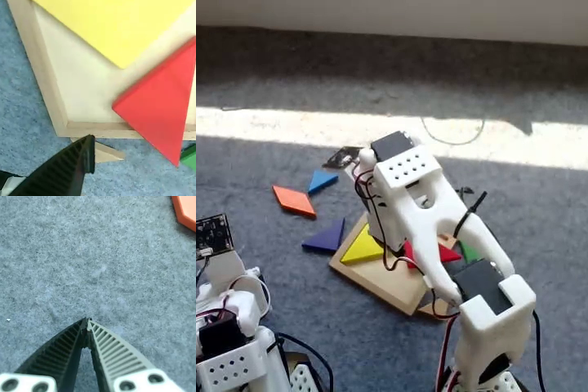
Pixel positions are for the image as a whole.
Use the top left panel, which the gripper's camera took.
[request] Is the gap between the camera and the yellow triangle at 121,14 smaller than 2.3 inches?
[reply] no
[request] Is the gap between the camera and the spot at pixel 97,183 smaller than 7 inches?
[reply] no
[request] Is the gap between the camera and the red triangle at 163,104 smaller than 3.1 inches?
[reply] no
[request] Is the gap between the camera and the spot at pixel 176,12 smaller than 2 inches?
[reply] no
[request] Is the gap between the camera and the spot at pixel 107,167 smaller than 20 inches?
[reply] yes
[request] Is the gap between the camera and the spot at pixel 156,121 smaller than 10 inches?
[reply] yes
